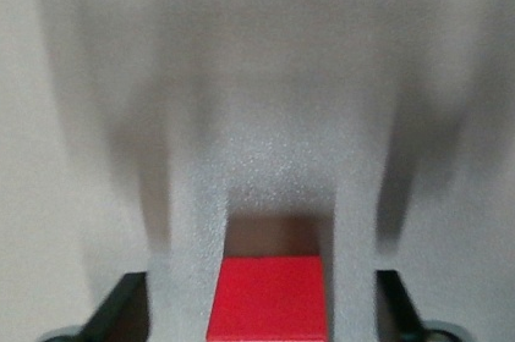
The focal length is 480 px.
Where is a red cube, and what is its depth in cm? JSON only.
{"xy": [267, 338], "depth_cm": 13.4}
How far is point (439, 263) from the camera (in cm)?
16.6
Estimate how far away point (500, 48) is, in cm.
13.7
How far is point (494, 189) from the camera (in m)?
0.154
